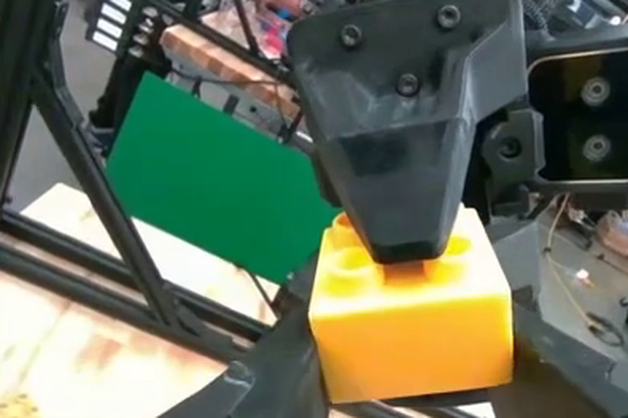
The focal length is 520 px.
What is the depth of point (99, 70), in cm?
273.4
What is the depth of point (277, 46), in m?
1.638
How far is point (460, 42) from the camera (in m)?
0.121
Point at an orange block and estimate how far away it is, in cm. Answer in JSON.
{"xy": [410, 320], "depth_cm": 8.5}
